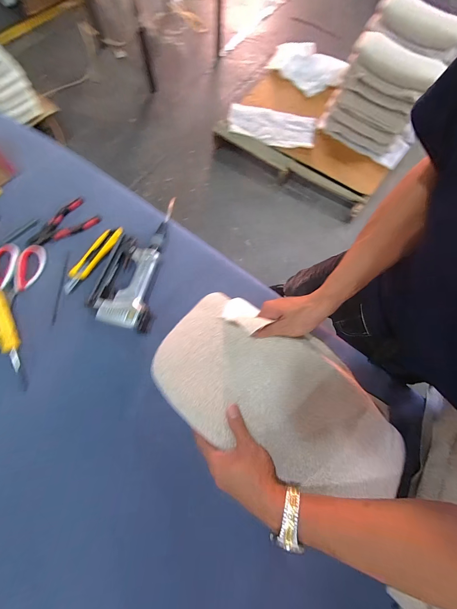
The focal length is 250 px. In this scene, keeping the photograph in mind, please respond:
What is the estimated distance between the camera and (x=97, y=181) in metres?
0.618

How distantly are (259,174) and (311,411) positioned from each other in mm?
1478

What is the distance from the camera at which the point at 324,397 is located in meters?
0.401

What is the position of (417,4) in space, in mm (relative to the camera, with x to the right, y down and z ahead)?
(945, -1504, 1249)

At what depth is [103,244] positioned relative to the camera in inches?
21.53

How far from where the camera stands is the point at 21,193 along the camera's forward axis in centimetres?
57.4

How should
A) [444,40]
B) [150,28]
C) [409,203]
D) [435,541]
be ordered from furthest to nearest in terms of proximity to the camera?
[150,28] → [444,40] → [409,203] → [435,541]

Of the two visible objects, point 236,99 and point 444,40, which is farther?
point 236,99

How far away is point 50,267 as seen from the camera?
1.772 feet

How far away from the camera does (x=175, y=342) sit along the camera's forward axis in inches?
16.03

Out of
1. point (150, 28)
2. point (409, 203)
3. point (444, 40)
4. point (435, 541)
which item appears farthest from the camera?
point (150, 28)

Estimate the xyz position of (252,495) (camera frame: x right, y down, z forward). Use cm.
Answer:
(3.0, 23.3, 30.5)

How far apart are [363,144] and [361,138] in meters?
0.037

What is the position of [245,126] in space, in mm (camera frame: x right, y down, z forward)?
(106, -1089, 1525)

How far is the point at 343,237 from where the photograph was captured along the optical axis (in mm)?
1421

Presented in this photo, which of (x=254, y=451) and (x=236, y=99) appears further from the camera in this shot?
(x=236, y=99)

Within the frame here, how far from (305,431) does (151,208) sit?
0.581 metres

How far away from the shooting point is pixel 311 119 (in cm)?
153.3

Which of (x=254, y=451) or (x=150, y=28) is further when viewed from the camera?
(x=150, y=28)

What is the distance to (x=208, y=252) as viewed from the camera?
1.934 ft

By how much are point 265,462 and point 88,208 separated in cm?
62.9

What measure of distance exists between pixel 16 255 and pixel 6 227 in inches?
3.68

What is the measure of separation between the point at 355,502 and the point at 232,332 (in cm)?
26.0
